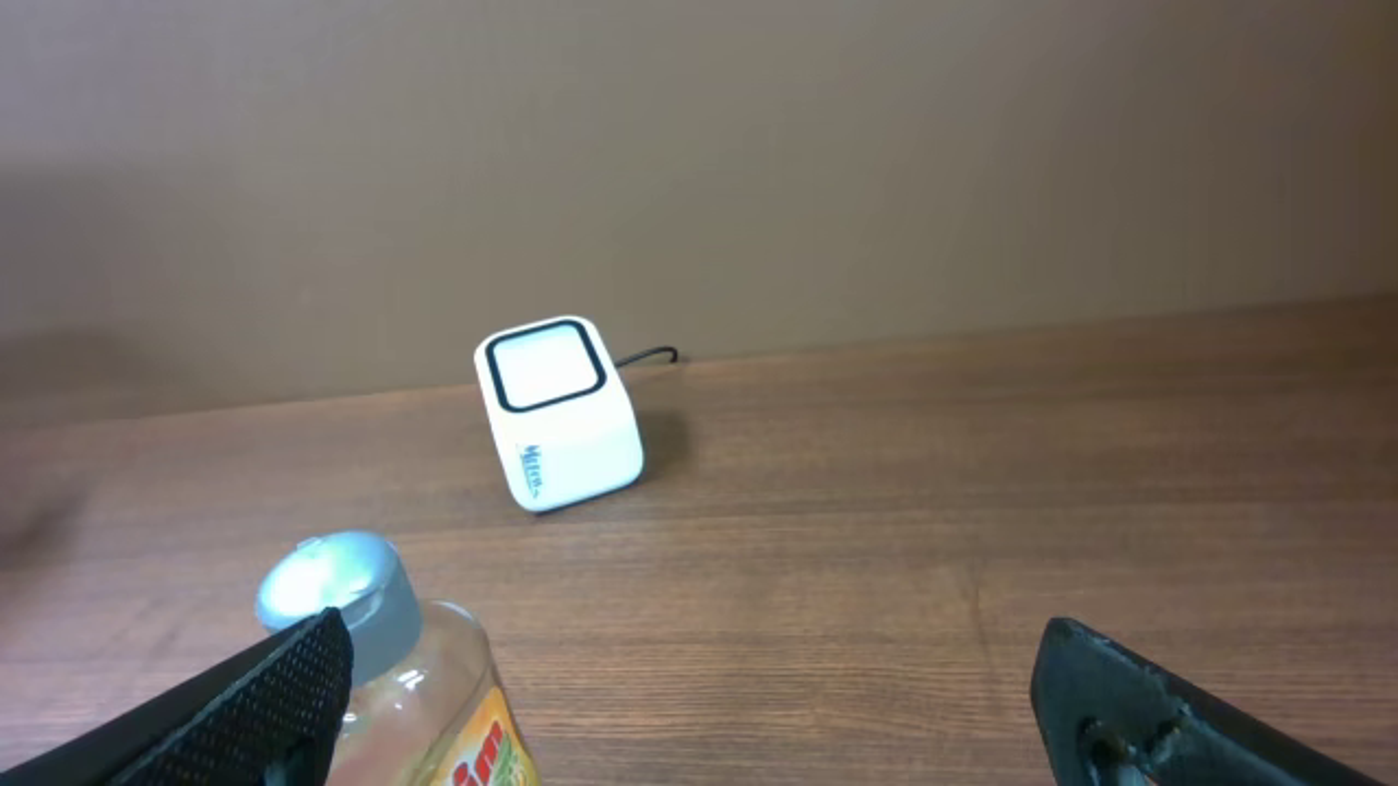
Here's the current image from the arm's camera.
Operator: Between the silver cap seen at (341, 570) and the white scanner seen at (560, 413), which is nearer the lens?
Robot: The silver cap
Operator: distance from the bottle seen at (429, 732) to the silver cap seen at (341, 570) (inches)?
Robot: 1.8 in
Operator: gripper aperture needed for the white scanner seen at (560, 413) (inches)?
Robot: 3.5 in
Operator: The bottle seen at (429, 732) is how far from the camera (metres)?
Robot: 0.169 m
